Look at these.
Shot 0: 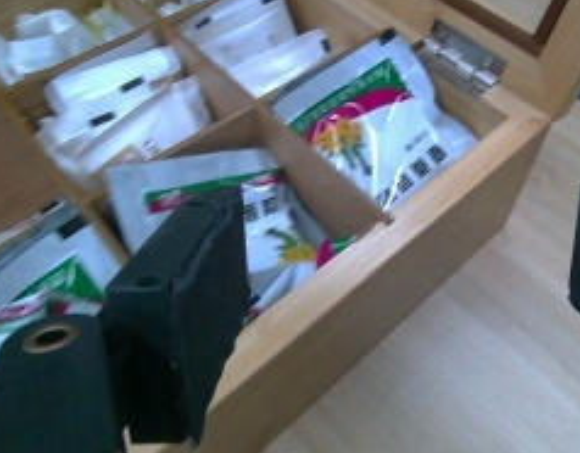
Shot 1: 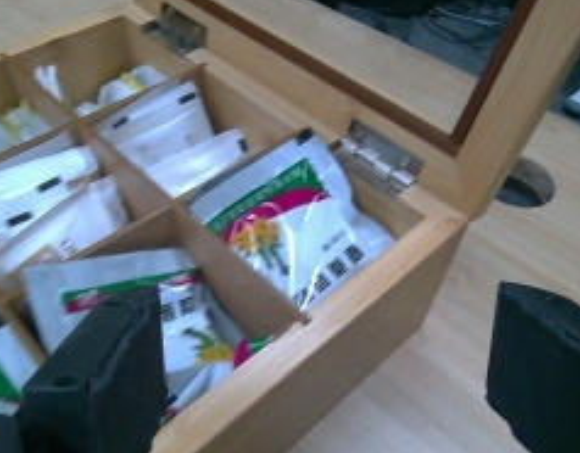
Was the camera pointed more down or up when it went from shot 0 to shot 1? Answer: up
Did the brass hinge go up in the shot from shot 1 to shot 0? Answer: yes
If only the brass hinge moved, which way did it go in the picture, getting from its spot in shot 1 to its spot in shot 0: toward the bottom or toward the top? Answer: toward the top
